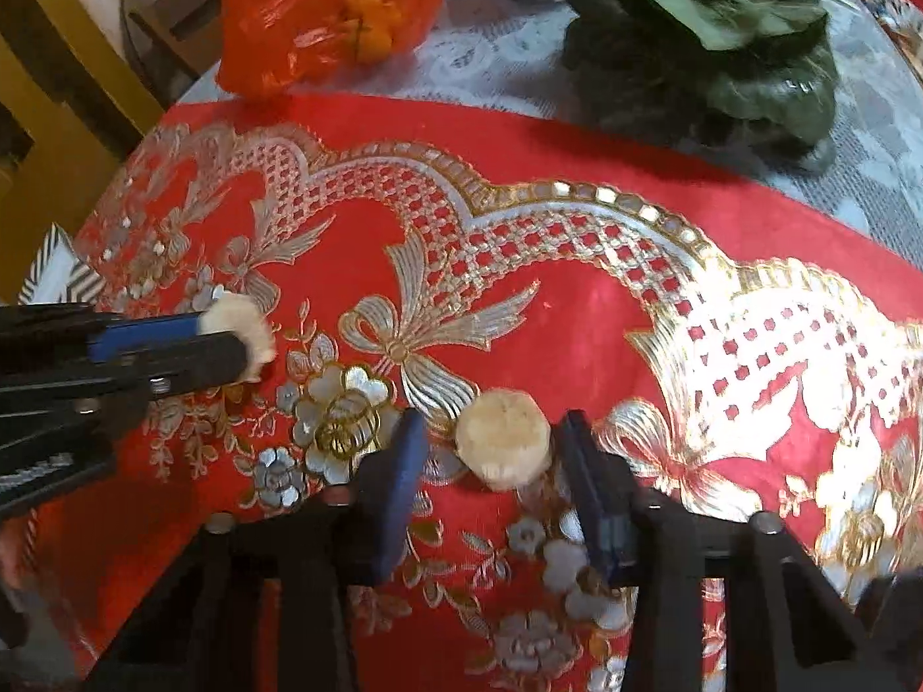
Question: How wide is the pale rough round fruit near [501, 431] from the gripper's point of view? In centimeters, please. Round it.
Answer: About 3cm, judging by the image.

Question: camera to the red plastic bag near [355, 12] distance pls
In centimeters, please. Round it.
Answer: 24cm.

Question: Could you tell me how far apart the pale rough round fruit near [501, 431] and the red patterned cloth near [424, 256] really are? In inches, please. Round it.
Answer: Estimated: 3in.

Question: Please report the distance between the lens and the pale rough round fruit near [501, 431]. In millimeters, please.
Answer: The pale rough round fruit near [501, 431] sits about 116mm away.

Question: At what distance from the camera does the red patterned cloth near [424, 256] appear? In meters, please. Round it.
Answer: That's 0.17m.

